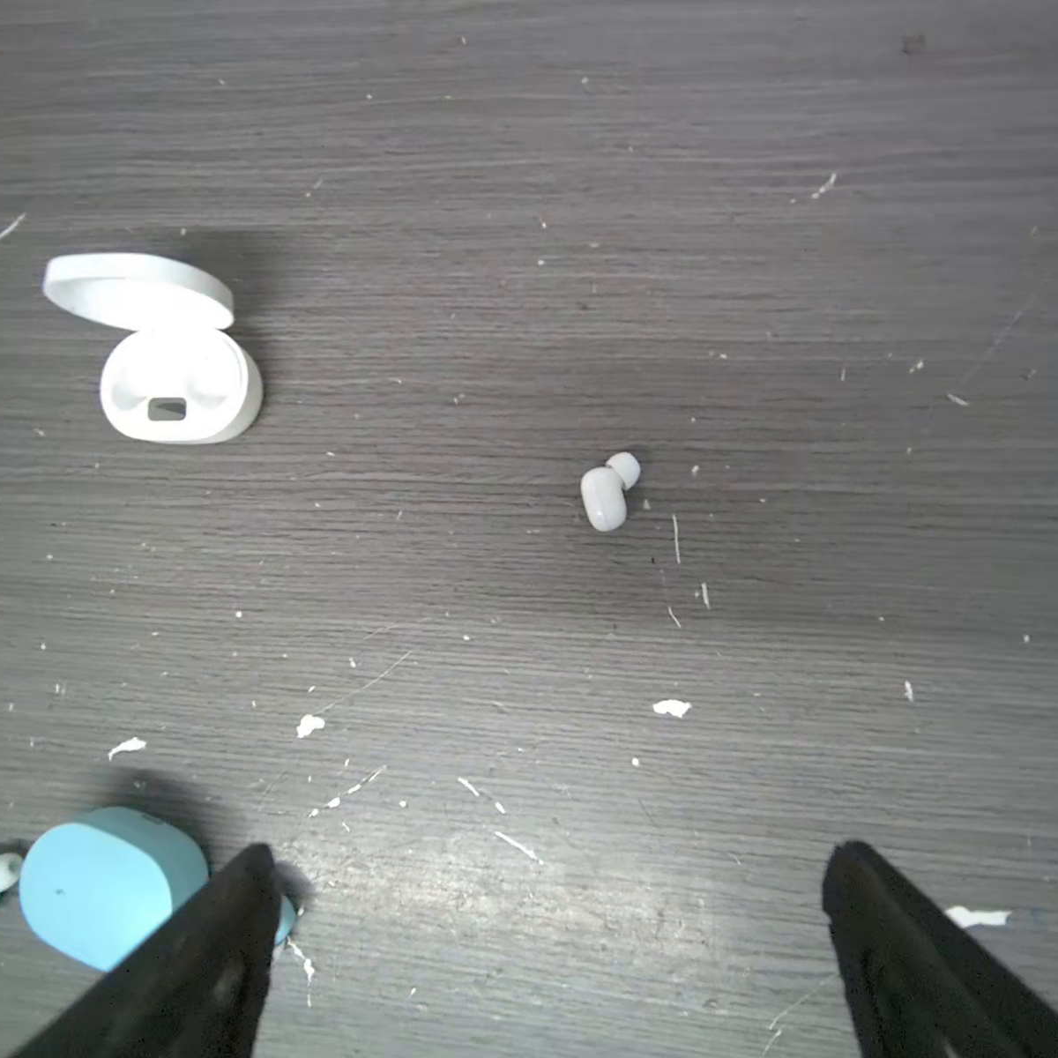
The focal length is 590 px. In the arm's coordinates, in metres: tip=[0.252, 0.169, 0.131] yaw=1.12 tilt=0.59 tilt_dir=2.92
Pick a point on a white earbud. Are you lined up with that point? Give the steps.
White earbud: pixel (606, 494)
Where the gripper would land: (606, 720)
Gap right in the image ≈ 0.002 m
Gap up in the image ≈ 0.076 m
Image right, in the arm's axes = (cos(yaw), sin(yaw)) = (cos(1.12), sin(1.12)) = (0.436, 0.900)
Image up, in the arm's axes = (-sin(yaw), cos(yaw)) = (-0.900, 0.436)
Move = gap right × image right + gap up × image up = 0.002 × (0.436, 0.900) + 0.076 × (-0.900, 0.436) = (-0.068, 0.035) m
Target = tip + move = (0.252, 0.169) + (-0.068, 0.035) = (0.184, 0.204) m
Distance to move = √((-0.068)² + 0.035²) = 0.076 m
Lined up (within 0.02 m)? 0.076 ≥ 0.02, so no
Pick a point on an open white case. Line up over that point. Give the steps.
Open white case: pixel (175, 383)
Where the gripper would land: (606, 720)
Gap right in the image ≈ -0.157 m
Gap up in the image ≈ 0.117 m
Image right, in the arm's axes = (cos(yaw), sin(yaw)) = (cos(1.12), sin(1.12)) = (0.436, 0.900)
Image up, in the arm's axes = (-sin(yaw), cos(yaw)) = (-0.900, 0.436)
Move = gap right × image right + gap up × image up = -0.157 × (0.436, 0.900) + 0.117 × (-0.900, 0.436) = (-0.174, -0.090) m
Target = tip + move = (0.252, 0.169) + (-0.174, -0.090) = (0.078, 0.079) m
Distance to move = √((-0.174)² + (-0.090)²) = 0.196 m
Lined up before the move (within 0.02 m)? 0.196 ≥ 0.02, so no
